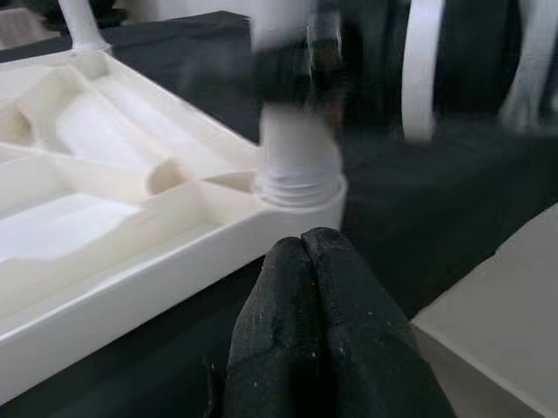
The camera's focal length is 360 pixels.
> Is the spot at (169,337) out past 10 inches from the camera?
No.
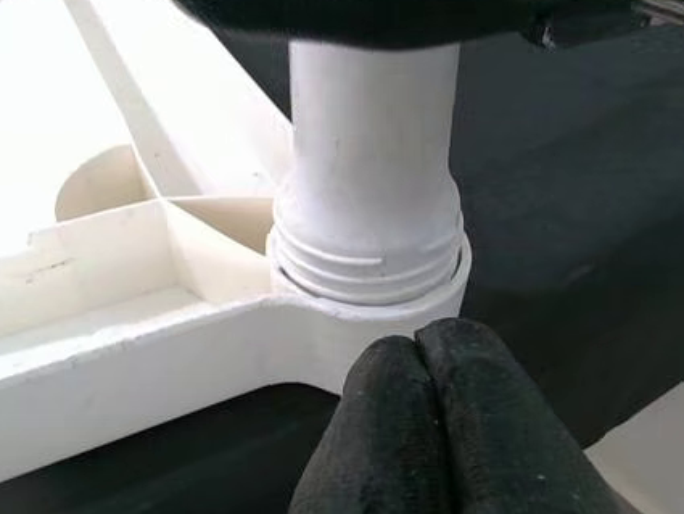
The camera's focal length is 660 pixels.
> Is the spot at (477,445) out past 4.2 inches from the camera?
No.
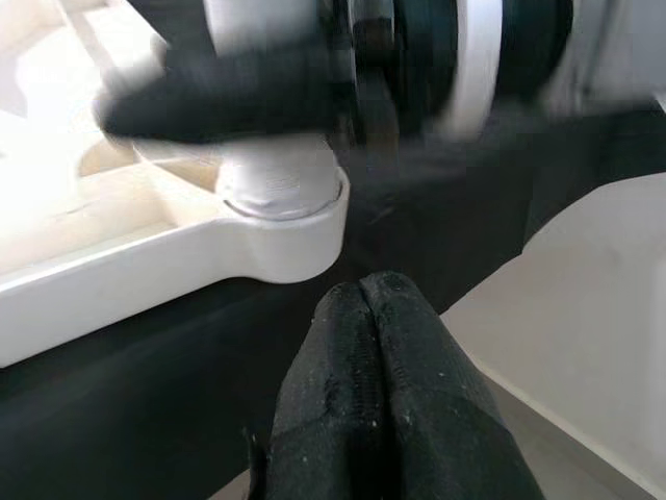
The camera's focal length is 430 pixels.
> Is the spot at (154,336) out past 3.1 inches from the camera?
Yes.
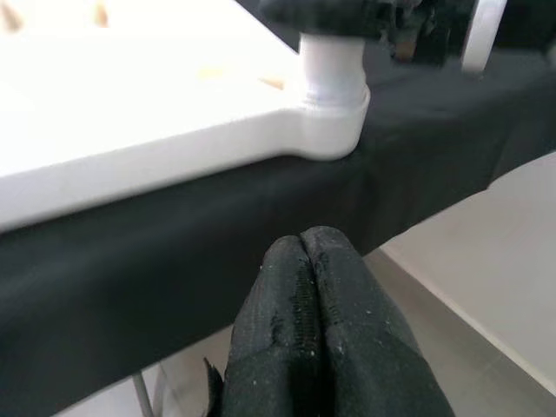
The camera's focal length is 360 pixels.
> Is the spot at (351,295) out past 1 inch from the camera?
Yes.
